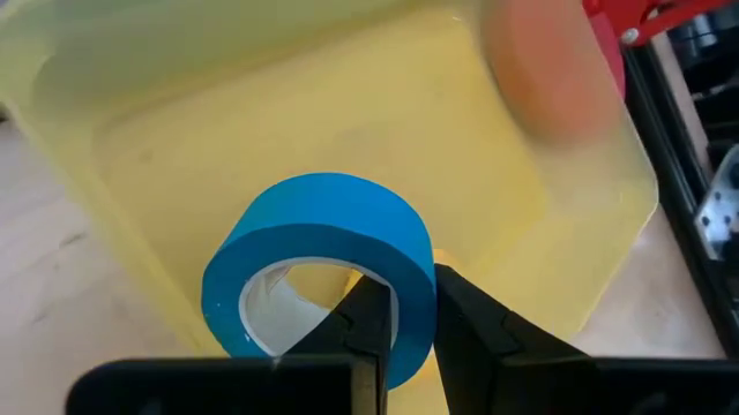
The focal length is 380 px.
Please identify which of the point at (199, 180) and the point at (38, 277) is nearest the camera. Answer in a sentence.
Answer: Of the point at (199, 180) and the point at (38, 277), the shallower in depth is the point at (38, 277).
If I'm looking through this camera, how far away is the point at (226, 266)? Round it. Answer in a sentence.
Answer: The range from the camera to the point at (226, 266) is 9 cm.
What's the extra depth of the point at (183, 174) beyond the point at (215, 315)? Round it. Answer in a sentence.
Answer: Relative to the camera, the point at (183, 174) is deeper than the point at (215, 315) by 5 cm.
